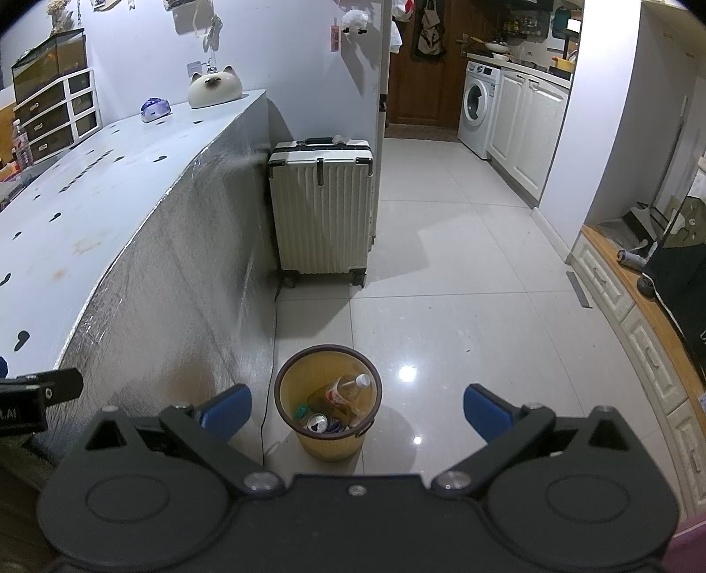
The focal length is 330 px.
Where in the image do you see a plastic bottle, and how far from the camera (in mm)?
[347,388], 800 mm

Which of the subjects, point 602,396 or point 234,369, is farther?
point 602,396

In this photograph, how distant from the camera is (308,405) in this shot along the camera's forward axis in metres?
0.902

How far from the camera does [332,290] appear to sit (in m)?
1.320

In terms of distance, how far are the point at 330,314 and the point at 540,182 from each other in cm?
152.3

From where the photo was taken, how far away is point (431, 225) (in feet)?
5.537

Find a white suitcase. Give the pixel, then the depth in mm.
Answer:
(324, 212), 1094 mm

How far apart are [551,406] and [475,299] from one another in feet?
1.789

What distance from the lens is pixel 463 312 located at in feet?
4.134

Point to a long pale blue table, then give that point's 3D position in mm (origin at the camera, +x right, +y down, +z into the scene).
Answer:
[88, 203], at (-440, -167, 376)

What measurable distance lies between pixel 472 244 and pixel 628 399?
3.480 ft

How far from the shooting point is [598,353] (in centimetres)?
111.2

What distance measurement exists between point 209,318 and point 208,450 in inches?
20.80

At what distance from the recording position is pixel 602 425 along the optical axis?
69 mm

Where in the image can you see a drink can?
(318, 423)

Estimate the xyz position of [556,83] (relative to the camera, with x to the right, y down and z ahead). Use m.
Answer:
(1.114, -1.266, 1.297)

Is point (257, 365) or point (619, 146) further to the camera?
point (619, 146)

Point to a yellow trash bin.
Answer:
(329,443)

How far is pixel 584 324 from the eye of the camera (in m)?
1.224

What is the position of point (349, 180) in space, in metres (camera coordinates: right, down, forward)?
(-0.037, -0.406, 1.013)

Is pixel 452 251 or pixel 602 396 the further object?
pixel 452 251

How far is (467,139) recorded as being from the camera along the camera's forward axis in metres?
2.615
